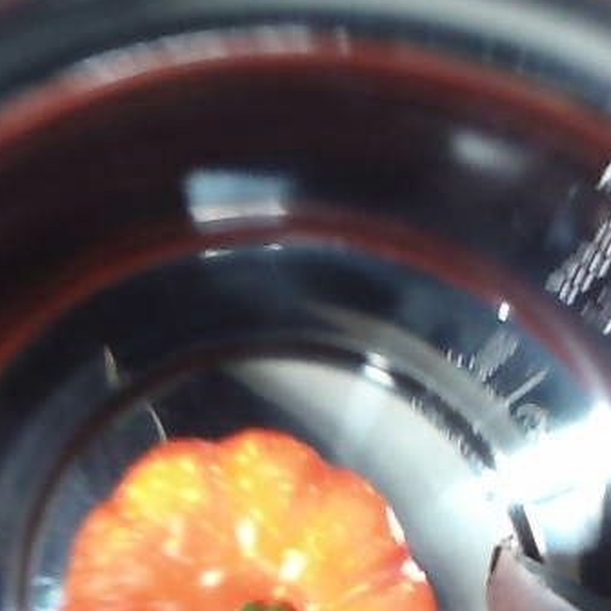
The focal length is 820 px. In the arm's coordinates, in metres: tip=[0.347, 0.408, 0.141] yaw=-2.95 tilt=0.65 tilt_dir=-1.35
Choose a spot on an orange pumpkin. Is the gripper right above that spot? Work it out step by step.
Orange pumpkin: at (175, 595)
Going straight down, the gripper lands at: (205, 572)
Gap right in the image ≈ -0.006 m
Gap up in the image ≈ -0.004 m
Image right, in the arm's axes = (cos(yaw), sin(yaw)) = (cos(-2.95), sin(-2.95)) = (-0.982, -0.190)
Image up, in the arm's axes = (-sin(yaw), cos(yaw)) = (0.190, -0.982)
Move = gap right * image right + gap up * image up = -0.006 * (-0.982, -0.190) + (-0.004) * (0.190, -0.982) = (0.005, 0.005) m
Target = tip + move = (0.347, 0.408) + (0.005, 0.005) = (0.352, 0.413) m
Length of the move = sqrt(0.005^2 + 0.005^2) = 0.007 m
Lined up (within 0.02 m)? 0.007 < 0.02, so yes
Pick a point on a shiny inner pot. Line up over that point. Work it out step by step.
Shiny inner pot: at (210, 248)
Going straight down, the gripper lands at: (205, 572)
Gap right in the image ≈ -0.001 m
Gap up in the image ≈ 0.086 m
Image right, in the arm's axes = (cos(yaw), sin(yaw)) = (cos(-2.95), sin(-2.95)) = (-0.982, -0.190)
Image up, in the arm's axes = (-sin(yaw), cos(yaw)) = (0.190, -0.982)
Move = gap right * image right + gap up * image up = -0.001 * (-0.982, -0.190) + 0.086 * (0.190, -0.982) = (0.017, -0.084) m
Target = tip + move = (0.347, 0.408) + (0.017, -0.084) = (0.364, 0.324) m
Length of the move = sqrt(0.017^2 + (-0.084)^2) = 0.086 m
Lined up before the move (within 0.02 m)? 0.086 >= 0.02, so no
